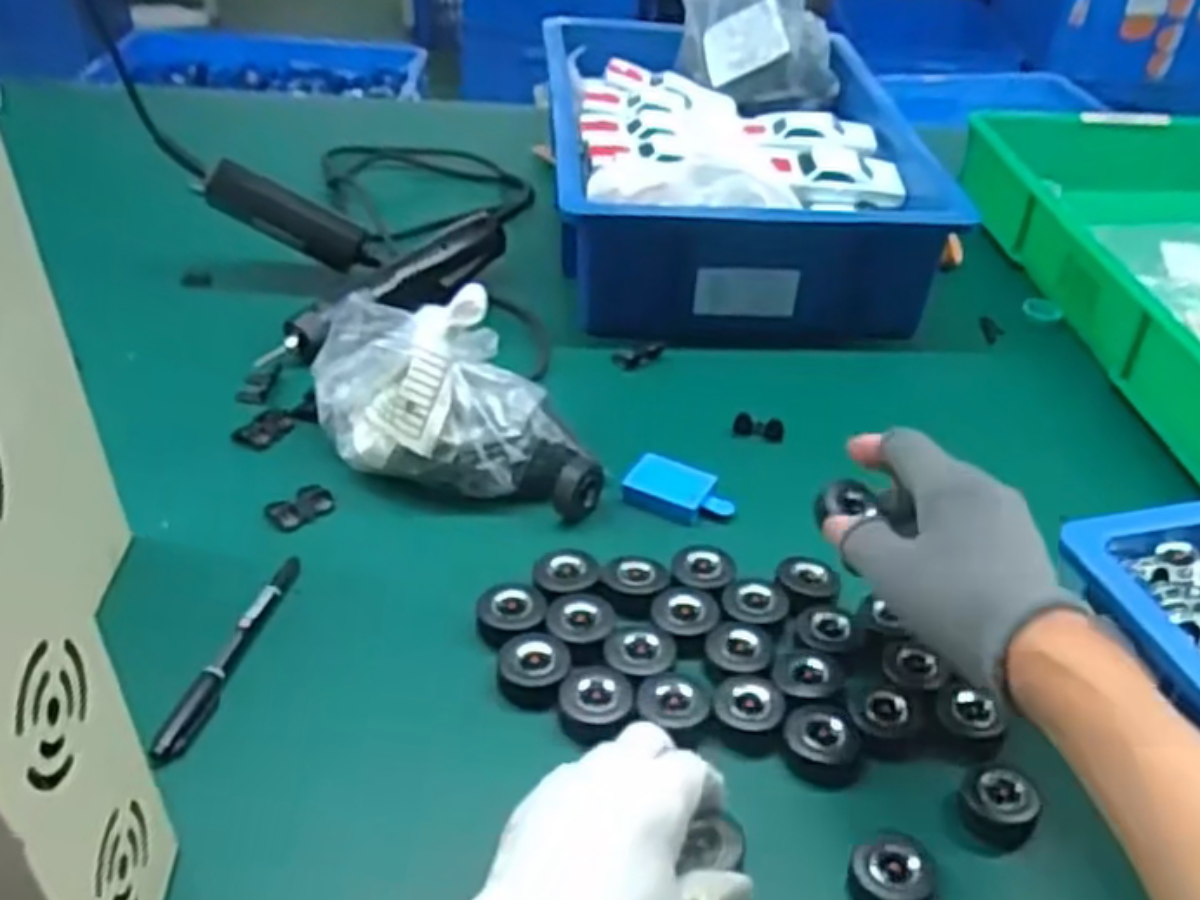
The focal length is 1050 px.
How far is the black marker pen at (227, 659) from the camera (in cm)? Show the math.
Opposite edges: (297, 557), (155, 767)
Actual size across the line of sight ≈ 13.0 cm
Apparent size = √((297 − 155)² + (767 − 557)²) = 254 px
Distance = focal length × actual size / apparent size = 1050 × 13.0 / 254 = 53.7 cm
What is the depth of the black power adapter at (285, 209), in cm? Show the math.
Opposite edges: (207, 175), (369, 258)
Actual size across the line of sight ≈ 13.9 cm
Apparent size = √((369 − 207)² + (258 − 175)²) = 182 px
Distance = focal length × actual size / apparent size = 1050 × 13.9 / 182 = 80.2 cm
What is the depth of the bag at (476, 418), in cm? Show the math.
Opposite edges: (337, 455), (590, 455)
Actual size across the line of sight ≈ 15.7 cm
Apparent size = 590 − 337 = 253 px
Distance = focal length × actual size / apparent size = 1050 × 15.7 / 253 = 65.2 cm
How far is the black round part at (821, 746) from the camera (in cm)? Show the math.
Opposite edges: (821, 705), (821, 787)
Actual size across the line of sight ≈ 4.1 cm
Apparent size = 787 − 705 = 82 px
Distance = focal length × actual size / apparent size = 1050 × 4.1 / 82 = 52.5 cm
